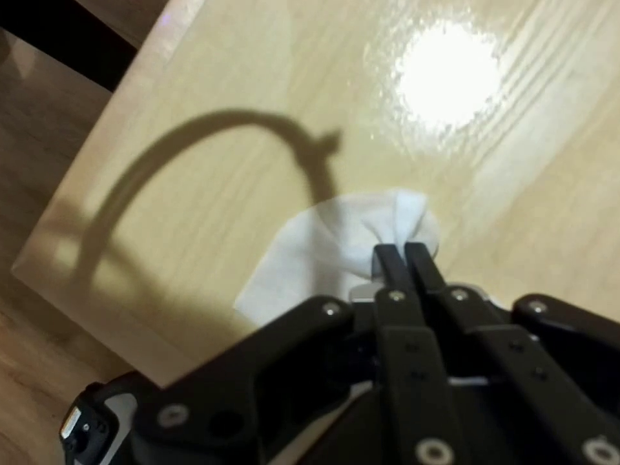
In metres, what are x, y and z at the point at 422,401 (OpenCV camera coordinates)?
(0.019, 0.029, 0.080)

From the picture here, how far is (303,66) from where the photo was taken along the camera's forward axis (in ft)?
0.618

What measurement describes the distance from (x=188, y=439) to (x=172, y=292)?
0.118 meters

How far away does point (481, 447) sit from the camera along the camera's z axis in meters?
0.079

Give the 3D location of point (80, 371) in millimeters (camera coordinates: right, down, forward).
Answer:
(-512, 310, 1070)

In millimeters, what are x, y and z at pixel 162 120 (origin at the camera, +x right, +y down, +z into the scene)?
(-62, -47, 201)

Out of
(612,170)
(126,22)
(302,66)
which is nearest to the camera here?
(612,170)

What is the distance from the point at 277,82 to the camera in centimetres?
19.1

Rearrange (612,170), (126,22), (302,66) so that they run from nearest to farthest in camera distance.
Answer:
(612,170)
(302,66)
(126,22)

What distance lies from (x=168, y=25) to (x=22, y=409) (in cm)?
117.8

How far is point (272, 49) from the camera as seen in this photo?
19.2 cm

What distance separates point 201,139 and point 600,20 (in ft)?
0.505

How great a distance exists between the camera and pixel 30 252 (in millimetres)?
213

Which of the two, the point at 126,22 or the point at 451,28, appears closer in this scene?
the point at 451,28

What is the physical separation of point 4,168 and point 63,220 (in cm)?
115.5

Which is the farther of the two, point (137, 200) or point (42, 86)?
point (42, 86)

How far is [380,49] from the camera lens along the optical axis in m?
0.182

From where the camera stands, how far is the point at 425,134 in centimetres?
17.5

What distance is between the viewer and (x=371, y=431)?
0.274 ft

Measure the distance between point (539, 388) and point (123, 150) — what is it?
0.182m

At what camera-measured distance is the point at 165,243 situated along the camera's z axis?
196 millimetres

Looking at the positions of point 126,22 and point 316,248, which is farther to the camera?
point 126,22

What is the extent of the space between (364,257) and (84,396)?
0.751m
